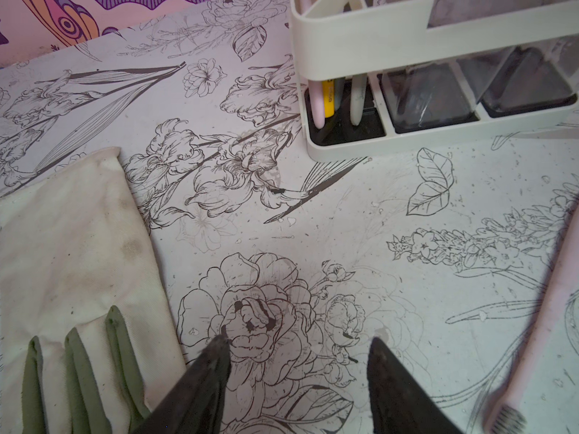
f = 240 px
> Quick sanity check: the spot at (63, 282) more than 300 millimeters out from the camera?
no
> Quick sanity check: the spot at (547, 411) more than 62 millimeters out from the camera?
yes
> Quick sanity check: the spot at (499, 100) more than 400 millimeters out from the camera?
no
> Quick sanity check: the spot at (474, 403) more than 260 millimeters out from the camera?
no
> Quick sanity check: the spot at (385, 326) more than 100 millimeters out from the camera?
yes
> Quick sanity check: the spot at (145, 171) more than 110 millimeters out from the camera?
yes
